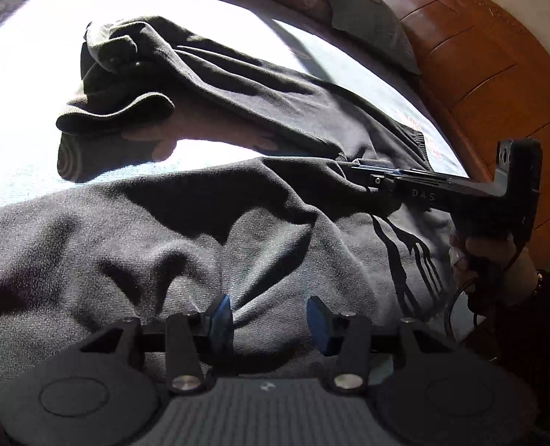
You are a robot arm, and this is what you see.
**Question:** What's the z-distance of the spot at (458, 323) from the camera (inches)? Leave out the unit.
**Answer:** 11.8

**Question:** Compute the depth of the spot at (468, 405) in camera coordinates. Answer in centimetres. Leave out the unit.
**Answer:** 4.2

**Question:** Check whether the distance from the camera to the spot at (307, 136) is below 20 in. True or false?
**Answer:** True.

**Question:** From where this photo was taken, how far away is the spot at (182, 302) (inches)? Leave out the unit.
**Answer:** 5.7

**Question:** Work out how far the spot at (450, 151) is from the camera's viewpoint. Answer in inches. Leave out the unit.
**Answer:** 28.5

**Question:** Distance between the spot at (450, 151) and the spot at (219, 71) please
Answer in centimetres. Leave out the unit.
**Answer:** 76.4

